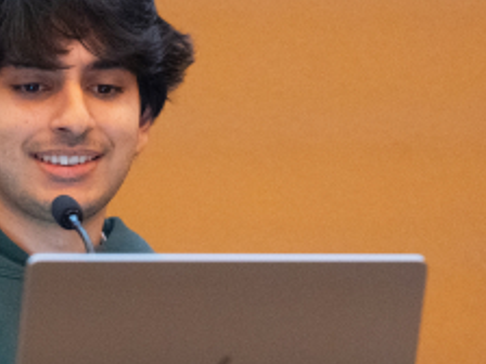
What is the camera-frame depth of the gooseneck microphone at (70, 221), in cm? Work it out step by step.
Opposite edges: (50, 206), (95, 250)
Physical span across the view: about 6.4 cm
Apparent span = sqrt((95 - 50)^2 + (250 - 206)^2) = 63 px
Focal length: about 4440 px
Depth = focal length * physical span / apparent span = 4440 * 6.4 / 63 = 451.0 cm
